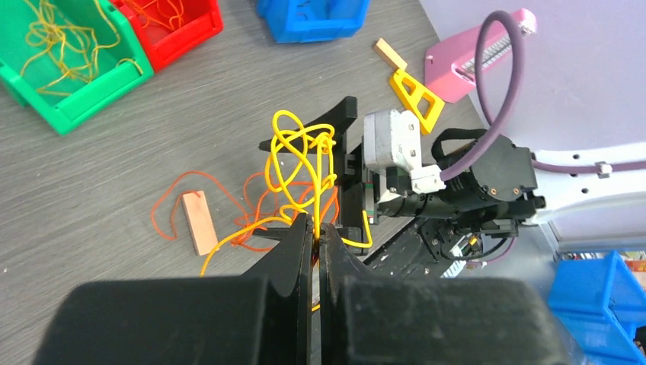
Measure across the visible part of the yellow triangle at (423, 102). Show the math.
True span ≈ 12.4 cm
Edge pixels: (401, 69), (436, 122)
Span in the image = √((436 - 401)² + (122 - 69)²) = 64 px
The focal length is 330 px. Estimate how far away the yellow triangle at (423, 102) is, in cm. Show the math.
Depth = focal length · true span / span in the image = 330 · 12.4 / 64 = 63.9 cm
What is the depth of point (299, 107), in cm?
51.6
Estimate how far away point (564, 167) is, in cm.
31.1
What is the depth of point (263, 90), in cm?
49.0
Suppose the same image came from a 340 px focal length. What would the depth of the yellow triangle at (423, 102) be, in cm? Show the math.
Depth = focal length · true span / span in the image = 340 · 12.4 / 64 = 65.9 cm
